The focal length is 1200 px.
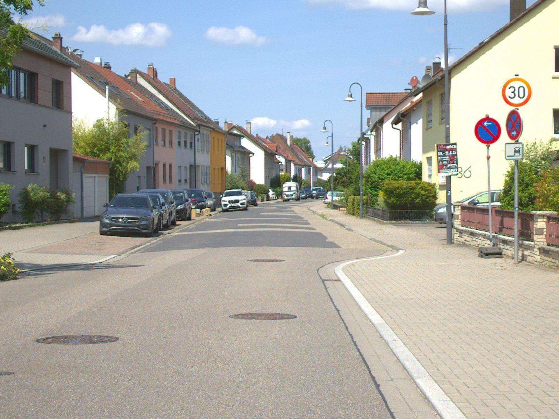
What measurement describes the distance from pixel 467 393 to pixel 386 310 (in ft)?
20.4

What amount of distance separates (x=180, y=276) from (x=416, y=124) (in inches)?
2249

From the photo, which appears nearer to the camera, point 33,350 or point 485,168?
point 33,350

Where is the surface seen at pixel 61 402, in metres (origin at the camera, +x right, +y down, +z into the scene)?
(-1.59, 1.40, 8.75)

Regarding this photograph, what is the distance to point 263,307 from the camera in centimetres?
1561

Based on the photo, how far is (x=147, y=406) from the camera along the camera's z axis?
8.47 meters

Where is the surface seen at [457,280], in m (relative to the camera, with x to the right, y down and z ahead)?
(2.93, 1.16, 19.62)

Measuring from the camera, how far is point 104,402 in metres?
8.74

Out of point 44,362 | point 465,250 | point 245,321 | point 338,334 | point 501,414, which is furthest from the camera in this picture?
point 465,250

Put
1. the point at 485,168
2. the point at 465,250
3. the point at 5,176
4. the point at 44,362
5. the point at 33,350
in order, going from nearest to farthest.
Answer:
the point at 44,362
the point at 33,350
the point at 465,250
the point at 5,176
the point at 485,168

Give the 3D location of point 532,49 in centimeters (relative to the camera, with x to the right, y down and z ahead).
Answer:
(1110, -697, 5226)

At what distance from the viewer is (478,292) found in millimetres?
17304

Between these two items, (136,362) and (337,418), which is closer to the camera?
(337,418)

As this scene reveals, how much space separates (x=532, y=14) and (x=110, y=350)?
144 ft

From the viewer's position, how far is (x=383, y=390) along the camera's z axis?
371 inches

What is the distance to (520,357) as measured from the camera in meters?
10.7

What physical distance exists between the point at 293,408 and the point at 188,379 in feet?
4.90

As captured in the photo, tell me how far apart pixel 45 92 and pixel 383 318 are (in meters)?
43.8

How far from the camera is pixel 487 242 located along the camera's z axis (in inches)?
1142

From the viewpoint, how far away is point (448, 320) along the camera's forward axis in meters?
14.0

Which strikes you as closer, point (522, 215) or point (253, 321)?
point (253, 321)

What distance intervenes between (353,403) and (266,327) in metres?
4.58

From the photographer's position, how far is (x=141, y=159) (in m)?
72.3
